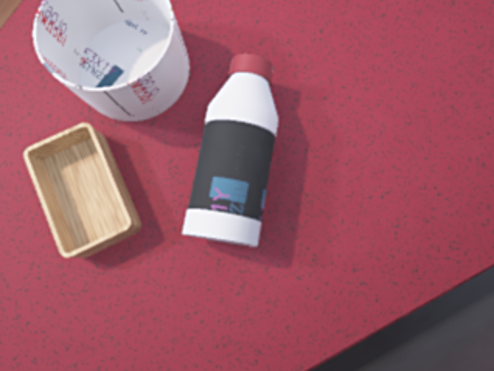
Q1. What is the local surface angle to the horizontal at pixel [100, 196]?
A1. 0 degrees

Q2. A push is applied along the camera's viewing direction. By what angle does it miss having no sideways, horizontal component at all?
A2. 11 degrees

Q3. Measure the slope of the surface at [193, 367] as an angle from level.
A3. 0 degrees

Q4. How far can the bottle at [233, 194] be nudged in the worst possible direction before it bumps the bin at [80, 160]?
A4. 35 millimetres

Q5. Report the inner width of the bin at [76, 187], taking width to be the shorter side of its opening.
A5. 43 millimetres

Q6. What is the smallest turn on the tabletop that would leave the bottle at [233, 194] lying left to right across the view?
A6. 80 degrees

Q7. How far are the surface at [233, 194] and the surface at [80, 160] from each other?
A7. 128 millimetres

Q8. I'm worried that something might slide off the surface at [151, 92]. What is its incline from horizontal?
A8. 89 degrees

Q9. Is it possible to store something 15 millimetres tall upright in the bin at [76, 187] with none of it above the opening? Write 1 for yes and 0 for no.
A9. 1

